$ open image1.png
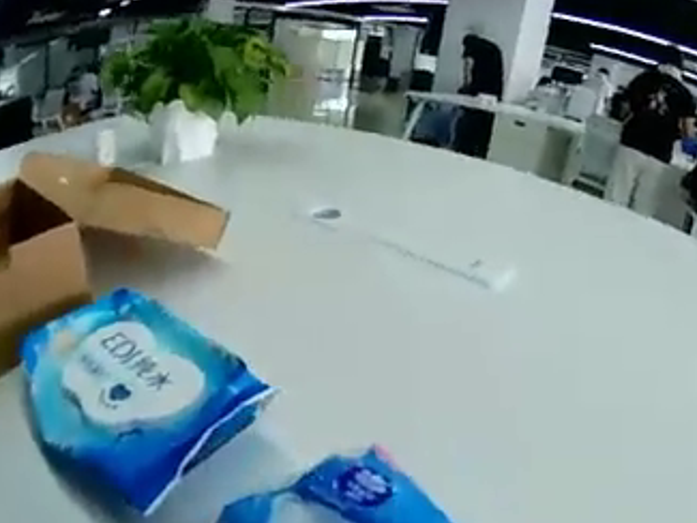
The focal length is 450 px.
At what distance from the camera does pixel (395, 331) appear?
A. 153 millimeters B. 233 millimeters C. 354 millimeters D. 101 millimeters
C
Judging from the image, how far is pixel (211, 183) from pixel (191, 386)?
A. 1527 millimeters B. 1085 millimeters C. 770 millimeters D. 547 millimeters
D
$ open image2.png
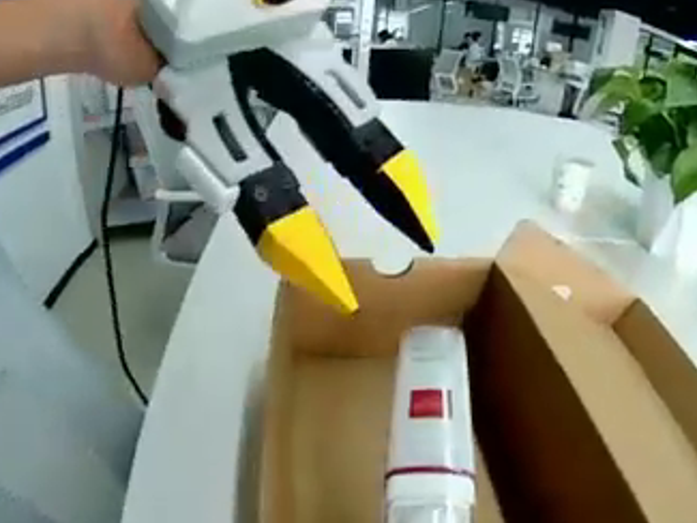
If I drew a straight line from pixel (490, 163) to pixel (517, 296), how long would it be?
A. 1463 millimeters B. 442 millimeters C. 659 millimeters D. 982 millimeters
C
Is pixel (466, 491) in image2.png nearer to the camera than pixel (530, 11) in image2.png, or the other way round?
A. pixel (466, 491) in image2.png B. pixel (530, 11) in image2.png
A
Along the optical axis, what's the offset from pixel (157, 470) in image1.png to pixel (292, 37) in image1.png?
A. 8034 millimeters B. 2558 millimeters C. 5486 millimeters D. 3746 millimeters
C
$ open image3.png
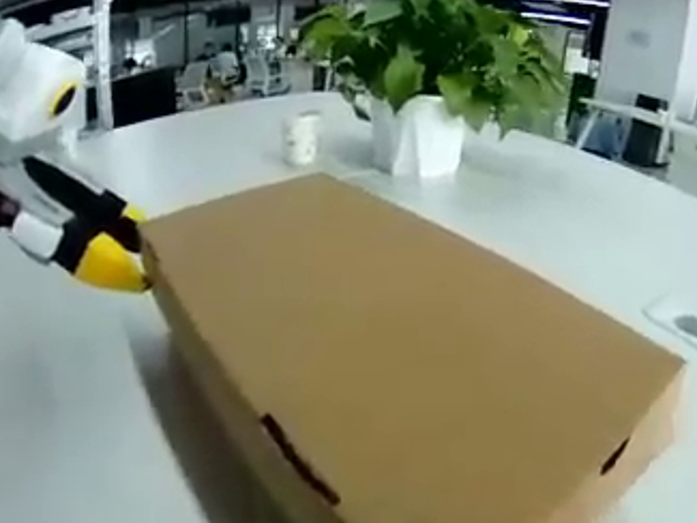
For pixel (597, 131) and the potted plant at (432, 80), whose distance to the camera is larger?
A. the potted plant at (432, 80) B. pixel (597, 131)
B
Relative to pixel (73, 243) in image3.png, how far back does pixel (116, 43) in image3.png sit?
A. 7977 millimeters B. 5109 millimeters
B
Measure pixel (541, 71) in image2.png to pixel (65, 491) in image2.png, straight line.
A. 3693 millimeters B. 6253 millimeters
B
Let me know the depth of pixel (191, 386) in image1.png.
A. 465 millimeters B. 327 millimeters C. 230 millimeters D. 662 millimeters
C
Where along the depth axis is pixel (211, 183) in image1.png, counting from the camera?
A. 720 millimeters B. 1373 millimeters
A
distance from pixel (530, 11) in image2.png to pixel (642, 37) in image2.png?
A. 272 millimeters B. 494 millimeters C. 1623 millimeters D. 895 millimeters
C
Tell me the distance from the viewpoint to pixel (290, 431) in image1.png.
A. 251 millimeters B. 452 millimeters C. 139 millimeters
A
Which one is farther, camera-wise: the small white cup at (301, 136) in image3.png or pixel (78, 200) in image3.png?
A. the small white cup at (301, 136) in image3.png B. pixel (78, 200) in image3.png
A
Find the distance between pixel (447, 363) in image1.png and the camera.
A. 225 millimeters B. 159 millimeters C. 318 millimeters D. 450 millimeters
C
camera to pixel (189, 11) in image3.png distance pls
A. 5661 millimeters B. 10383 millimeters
A
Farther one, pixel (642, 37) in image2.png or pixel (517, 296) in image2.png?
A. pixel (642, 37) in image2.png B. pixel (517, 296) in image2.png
A
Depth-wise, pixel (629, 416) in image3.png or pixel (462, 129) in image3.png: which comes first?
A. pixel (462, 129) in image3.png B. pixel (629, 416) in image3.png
B
